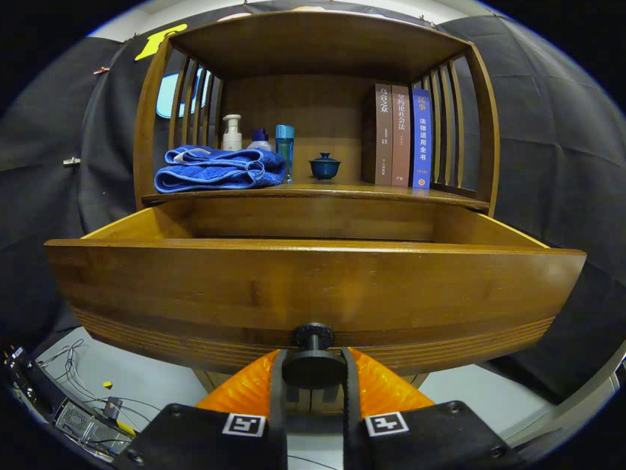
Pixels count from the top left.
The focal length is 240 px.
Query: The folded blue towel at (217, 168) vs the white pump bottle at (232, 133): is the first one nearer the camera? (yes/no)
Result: yes
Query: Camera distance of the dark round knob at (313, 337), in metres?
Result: roughly 0.128 metres
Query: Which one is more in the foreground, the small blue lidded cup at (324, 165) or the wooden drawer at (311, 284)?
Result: the wooden drawer
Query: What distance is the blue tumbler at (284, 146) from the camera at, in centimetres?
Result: roughly 48.3 centimetres
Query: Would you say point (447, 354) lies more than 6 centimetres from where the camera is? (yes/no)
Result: yes
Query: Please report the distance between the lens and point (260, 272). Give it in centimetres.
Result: roughly 12.5 centimetres
